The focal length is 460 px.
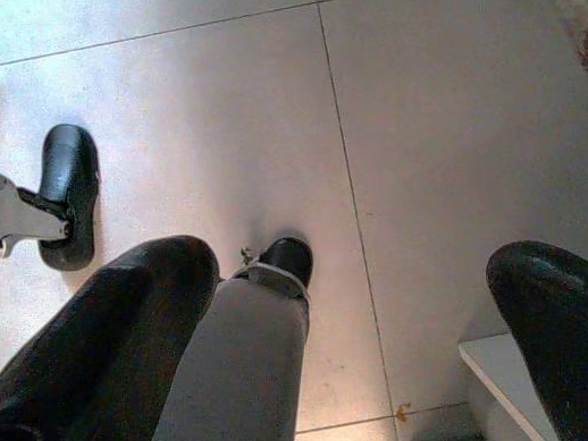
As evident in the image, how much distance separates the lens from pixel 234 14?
58.2cm

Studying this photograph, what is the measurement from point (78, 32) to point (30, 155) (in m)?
0.176

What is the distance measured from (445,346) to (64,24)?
66.7 centimetres

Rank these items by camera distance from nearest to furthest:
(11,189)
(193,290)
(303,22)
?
(193,290) < (11,189) < (303,22)

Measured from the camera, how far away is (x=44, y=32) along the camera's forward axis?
1.984 ft

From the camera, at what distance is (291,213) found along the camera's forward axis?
60.9cm

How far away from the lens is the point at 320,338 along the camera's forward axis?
62.7 centimetres

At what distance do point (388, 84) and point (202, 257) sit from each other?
531 millimetres

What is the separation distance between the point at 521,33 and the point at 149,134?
0.500 metres

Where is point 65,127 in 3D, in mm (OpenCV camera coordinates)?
(-300, -122, 606)

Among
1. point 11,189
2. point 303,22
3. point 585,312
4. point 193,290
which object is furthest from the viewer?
point 303,22

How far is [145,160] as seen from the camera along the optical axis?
60.9 cm

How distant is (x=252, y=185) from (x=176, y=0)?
258 mm

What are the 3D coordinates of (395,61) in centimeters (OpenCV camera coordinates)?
(13.1, -20.4, 57.6)

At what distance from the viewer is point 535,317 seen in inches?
3.29

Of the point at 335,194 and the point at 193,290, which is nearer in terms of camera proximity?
the point at 193,290

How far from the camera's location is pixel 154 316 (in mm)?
76

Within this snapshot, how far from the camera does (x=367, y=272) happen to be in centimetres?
61.4

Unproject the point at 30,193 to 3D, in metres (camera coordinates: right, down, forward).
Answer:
(-0.298, -0.031, 0.526)

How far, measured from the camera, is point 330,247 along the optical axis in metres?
0.612

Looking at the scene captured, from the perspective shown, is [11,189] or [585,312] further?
[11,189]

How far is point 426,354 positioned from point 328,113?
0.352m
